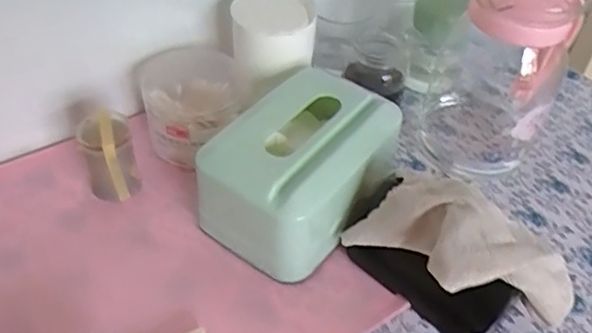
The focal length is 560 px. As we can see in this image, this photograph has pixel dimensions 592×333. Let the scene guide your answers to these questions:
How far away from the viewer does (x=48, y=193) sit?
52.9 centimetres

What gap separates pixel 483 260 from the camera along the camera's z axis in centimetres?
40.1

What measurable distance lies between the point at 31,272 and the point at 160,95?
21.0cm

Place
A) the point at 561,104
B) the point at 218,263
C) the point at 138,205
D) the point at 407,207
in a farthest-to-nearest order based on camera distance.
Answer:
the point at 561,104, the point at 138,205, the point at 218,263, the point at 407,207

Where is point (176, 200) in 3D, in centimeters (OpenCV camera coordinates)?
(-11.8, 3.4, 55.5)

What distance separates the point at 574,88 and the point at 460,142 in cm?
22.3

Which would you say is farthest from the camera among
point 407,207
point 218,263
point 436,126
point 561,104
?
point 561,104

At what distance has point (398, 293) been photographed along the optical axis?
1.595 ft

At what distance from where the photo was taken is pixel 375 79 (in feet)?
2.073

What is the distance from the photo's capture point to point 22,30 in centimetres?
39.1

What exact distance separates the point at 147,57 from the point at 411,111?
12.24 inches

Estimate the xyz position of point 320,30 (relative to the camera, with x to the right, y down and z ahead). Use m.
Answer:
(0.031, -0.167, 0.693)

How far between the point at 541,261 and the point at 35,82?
433mm

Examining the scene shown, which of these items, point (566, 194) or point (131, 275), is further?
point (566, 194)

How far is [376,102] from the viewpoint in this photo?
0.522m

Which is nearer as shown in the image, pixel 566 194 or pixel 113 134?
pixel 113 134

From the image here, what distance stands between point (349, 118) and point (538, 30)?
184 mm

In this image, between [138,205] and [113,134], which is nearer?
[113,134]

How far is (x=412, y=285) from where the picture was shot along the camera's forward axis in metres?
0.477

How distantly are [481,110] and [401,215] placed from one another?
27.5cm

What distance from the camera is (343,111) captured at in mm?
505

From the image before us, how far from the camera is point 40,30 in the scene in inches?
15.68

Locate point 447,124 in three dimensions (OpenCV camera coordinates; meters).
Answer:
(0.171, -0.048, 0.635)
